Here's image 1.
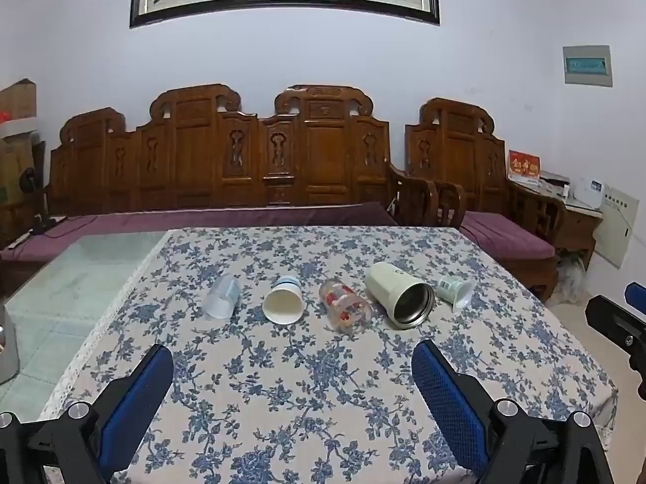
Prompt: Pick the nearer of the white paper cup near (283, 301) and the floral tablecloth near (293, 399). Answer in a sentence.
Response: The floral tablecloth sits closer.

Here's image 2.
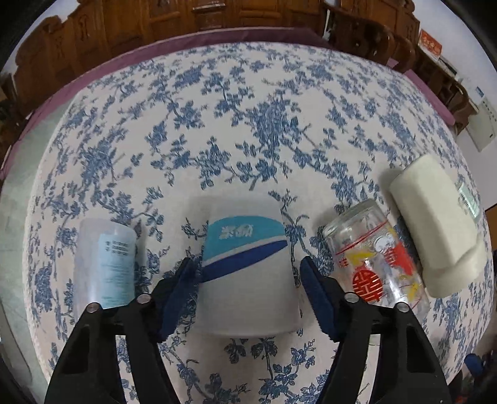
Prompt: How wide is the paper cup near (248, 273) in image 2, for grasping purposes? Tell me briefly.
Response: About 49 mm, judging by the image.

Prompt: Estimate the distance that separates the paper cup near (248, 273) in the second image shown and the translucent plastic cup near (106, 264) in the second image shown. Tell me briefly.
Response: Around 102 mm, point to point.

